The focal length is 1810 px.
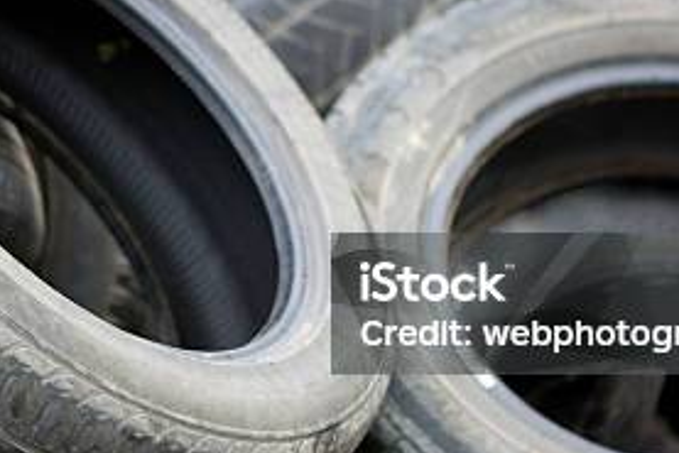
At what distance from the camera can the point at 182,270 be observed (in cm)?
292

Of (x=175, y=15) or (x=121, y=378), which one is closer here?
(x=121, y=378)

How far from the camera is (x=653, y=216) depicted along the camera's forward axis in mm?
3365

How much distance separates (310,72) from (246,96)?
1.25 feet

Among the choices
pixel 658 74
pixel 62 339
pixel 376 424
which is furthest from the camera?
pixel 658 74

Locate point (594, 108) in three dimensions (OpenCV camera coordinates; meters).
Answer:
(0.45, -0.21, 3.22)

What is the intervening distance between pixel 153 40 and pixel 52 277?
0.50 metres

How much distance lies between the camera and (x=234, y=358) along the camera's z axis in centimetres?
237

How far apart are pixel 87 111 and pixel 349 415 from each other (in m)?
0.82

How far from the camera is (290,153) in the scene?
277 centimetres

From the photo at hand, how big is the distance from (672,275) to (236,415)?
1.35m

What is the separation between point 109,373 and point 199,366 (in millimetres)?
189

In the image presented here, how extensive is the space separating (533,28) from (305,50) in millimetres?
396

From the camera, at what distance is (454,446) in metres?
2.60

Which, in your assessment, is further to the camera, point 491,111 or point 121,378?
point 491,111

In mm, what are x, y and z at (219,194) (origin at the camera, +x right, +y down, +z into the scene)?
(-192, -51, 2897)

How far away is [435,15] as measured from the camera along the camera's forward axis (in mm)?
3314

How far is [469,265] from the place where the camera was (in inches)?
126

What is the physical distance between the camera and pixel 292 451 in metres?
2.27

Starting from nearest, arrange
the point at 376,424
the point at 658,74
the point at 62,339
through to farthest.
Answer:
the point at 62,339
the point at 376,424
the point at 658,74

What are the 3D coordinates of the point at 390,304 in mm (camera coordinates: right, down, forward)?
(75, 115, 2689)

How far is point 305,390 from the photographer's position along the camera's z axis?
7.71 feet

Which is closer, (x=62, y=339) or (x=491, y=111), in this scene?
(x=62, y=339)
